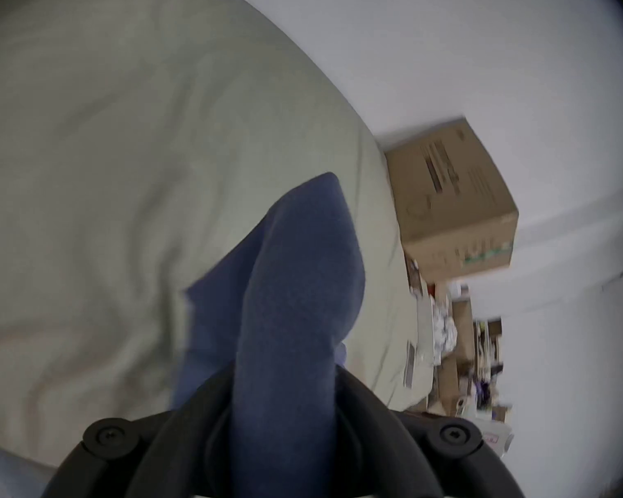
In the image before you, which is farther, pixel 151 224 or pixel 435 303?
pixel 435 303

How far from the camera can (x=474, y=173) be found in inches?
31.25

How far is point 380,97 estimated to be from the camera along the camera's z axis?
0.902 meters

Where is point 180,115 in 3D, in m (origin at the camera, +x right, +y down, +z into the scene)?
(-0.166, -0.178, 0.241)

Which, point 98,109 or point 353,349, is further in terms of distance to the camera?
point 353,349

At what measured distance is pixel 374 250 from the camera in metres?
0.614

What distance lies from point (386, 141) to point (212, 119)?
3.516 feet

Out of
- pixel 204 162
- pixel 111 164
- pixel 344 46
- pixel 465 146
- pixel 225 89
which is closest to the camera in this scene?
pixel 111 164

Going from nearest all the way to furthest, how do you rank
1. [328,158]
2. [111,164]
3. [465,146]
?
[111,164], [328,158], [465,146]

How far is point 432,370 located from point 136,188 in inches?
47.17

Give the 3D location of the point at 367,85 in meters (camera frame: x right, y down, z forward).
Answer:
(0.271, -0.718, 0.858)

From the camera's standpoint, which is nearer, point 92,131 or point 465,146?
point 92,131

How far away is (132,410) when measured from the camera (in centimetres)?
12.5

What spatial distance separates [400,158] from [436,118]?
0.964 feet

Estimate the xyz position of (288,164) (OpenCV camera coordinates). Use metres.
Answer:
(-0.039, -0.152, 0.400)

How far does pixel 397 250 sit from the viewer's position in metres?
0.804

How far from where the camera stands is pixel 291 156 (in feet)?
1.363

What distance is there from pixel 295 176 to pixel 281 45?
605mm

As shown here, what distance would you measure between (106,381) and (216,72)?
1.548ft

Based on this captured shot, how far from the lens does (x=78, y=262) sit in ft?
0.410

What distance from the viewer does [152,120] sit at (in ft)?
0.678

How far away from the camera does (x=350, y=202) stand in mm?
561

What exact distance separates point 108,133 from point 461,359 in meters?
2.073
